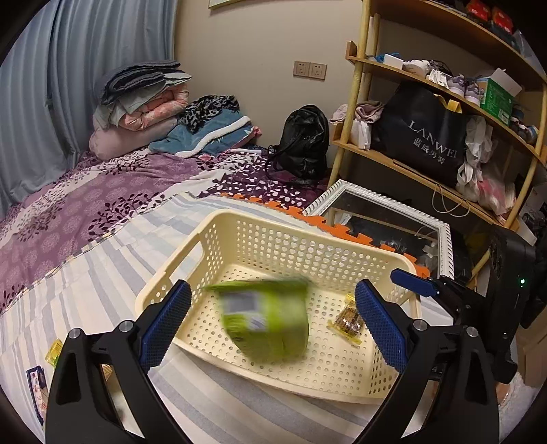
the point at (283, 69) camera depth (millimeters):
877
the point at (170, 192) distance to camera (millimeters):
695
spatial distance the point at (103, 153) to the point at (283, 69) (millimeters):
1092
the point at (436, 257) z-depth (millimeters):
423
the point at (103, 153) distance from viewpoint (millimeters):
861
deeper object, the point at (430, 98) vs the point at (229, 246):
point at (430, 98)
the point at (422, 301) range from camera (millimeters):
295
